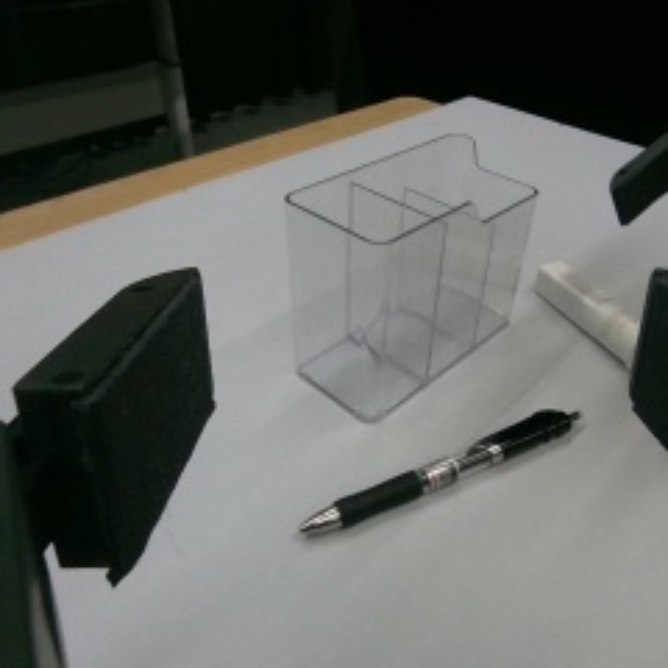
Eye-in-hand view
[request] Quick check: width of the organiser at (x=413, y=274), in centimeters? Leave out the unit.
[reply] 13.3
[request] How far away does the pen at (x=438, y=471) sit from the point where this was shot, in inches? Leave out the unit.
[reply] 10.4
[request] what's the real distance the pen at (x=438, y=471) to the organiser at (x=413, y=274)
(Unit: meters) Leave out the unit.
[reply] 0.087
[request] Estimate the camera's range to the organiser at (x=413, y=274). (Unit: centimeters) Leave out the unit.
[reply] 26.1
